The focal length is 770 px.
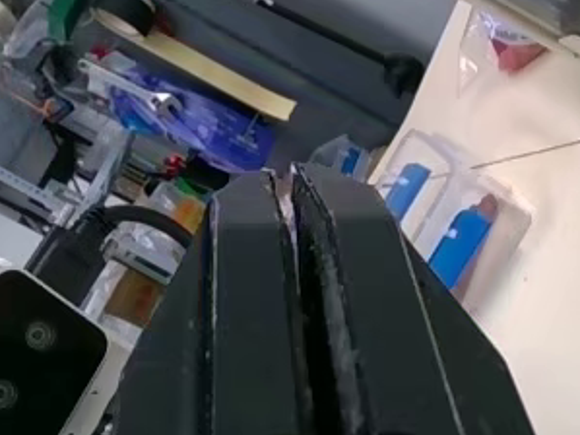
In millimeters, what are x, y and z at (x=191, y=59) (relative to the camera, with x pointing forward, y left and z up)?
(1366, 181, 286)

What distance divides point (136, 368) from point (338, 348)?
0.018m

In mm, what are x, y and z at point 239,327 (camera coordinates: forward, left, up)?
(67, 4, -9)

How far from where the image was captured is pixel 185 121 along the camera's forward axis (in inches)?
62.57

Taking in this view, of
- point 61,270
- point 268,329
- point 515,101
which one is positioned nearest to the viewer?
point 268,329

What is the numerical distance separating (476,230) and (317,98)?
776mm

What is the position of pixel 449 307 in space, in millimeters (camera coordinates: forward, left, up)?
(73, -14, -8)

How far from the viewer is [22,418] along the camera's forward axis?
21.3 centimetres

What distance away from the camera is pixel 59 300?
219 mm

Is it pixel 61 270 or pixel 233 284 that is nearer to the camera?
pixel 233 284

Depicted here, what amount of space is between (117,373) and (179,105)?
137.7 centimetres

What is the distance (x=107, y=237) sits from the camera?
24.9 centimetres

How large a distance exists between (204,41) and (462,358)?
1285mm

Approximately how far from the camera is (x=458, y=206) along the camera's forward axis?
0.558 meters

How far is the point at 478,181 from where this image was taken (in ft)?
1.773

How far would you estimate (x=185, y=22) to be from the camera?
1.286 meters

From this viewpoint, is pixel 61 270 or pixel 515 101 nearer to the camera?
pixel 61 270

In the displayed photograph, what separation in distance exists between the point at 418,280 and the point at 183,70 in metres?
1.380

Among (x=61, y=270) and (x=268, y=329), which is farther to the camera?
(x=61, y=270)

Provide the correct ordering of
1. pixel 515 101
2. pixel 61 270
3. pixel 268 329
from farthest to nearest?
1. pixel 515 101
2. pixel 61 270
3. pixel 268 329

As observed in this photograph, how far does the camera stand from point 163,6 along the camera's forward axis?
4.194 feet

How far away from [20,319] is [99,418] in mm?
37

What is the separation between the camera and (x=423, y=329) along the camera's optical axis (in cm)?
6.8
